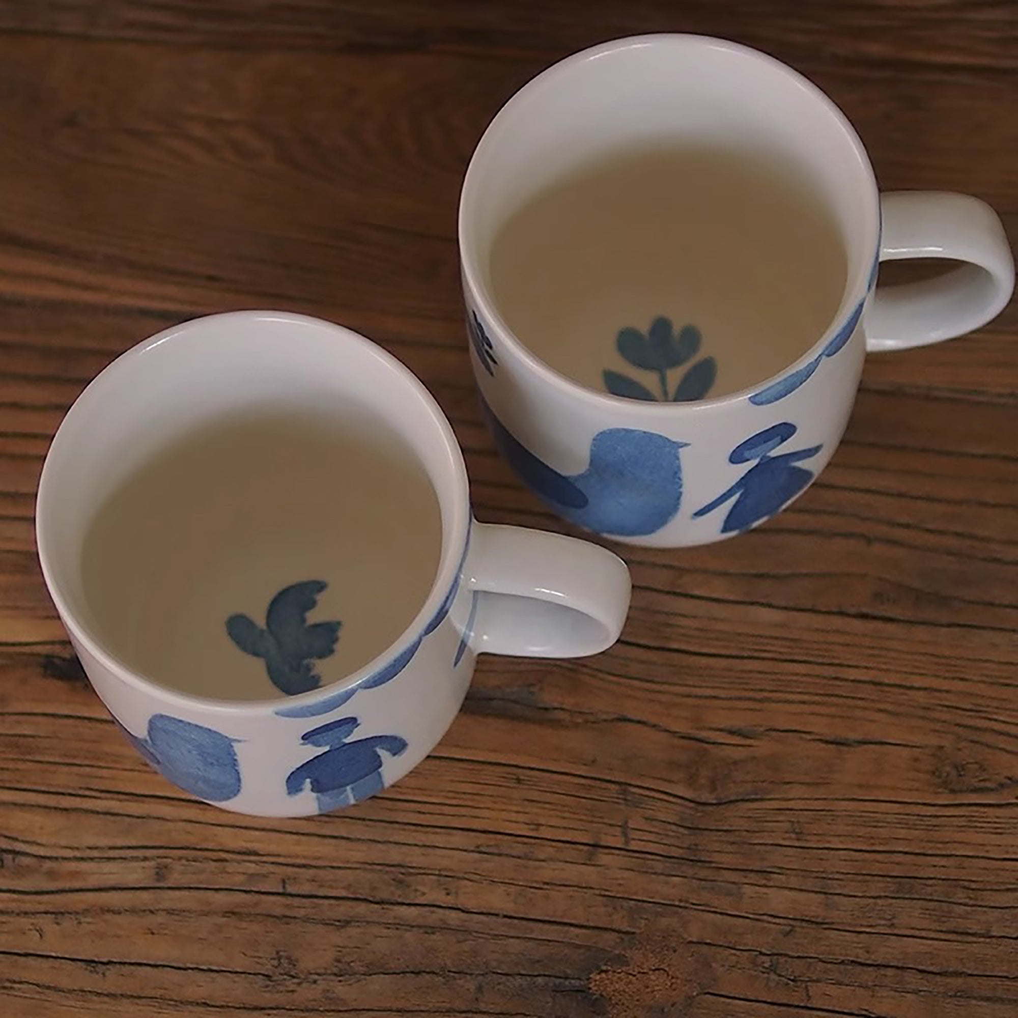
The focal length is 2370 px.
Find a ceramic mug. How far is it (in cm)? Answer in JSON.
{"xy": [406, 670], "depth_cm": 44.5}
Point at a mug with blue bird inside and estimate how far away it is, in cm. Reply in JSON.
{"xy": [288, 564], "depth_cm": 52.3}
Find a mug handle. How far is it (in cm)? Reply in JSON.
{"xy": [541, 593], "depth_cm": 45.5}
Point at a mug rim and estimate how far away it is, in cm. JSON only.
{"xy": [321, 691], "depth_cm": 43.4}
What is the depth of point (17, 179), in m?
0.57
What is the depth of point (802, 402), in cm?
46.8
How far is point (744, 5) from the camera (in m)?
0.58
